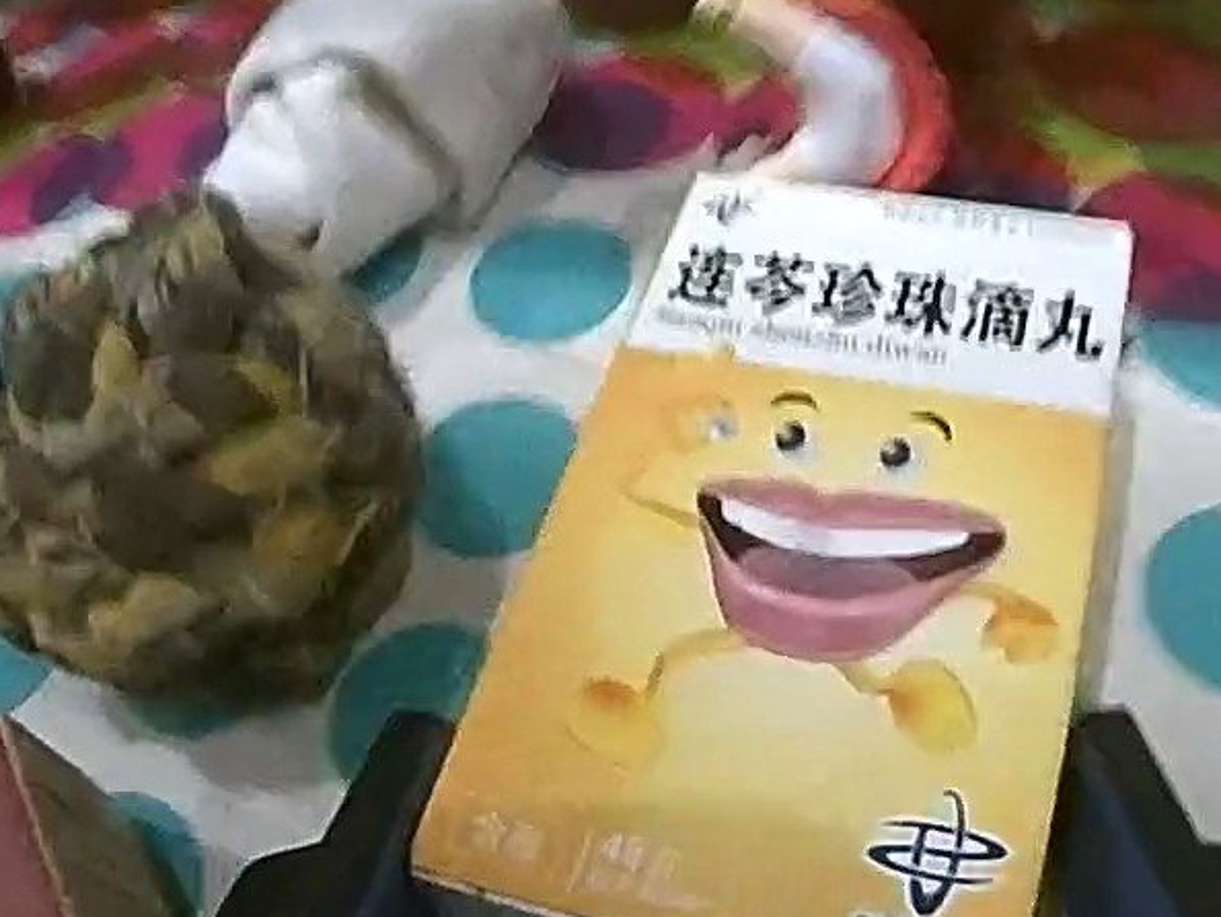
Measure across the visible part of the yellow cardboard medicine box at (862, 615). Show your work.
Actual span ≈ 4.9 cm
Opposite edges: (529, 555), (1077, 654)
Apparent span = sqrt((1077 - 529)^2 + (654 - 555)^2) = 557 px
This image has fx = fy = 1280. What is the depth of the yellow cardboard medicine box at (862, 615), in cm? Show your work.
Depth = focal length * actual span / apparent span = 1280 * 4.9 / 557 = 11.3 cm
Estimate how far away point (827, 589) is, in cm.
11.0
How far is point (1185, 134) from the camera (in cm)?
18.5
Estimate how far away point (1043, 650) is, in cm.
10.5
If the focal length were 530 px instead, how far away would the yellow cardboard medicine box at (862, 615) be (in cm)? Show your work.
Depth = focal length * actual span / apparent span = 530 * 4.9 / 557 = 4.7 cm
